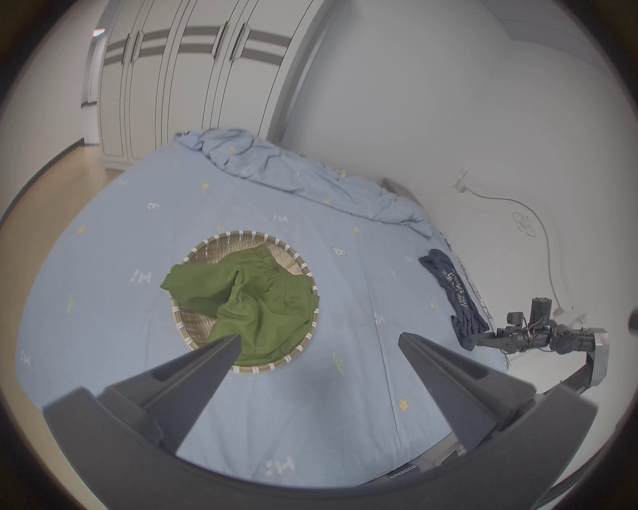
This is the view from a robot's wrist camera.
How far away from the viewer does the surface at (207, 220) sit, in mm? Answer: 428
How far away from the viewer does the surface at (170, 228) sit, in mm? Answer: 362
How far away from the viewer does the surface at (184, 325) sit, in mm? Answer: 223
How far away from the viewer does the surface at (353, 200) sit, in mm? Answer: 793
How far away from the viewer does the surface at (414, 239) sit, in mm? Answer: 888
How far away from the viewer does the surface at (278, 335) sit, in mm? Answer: 259
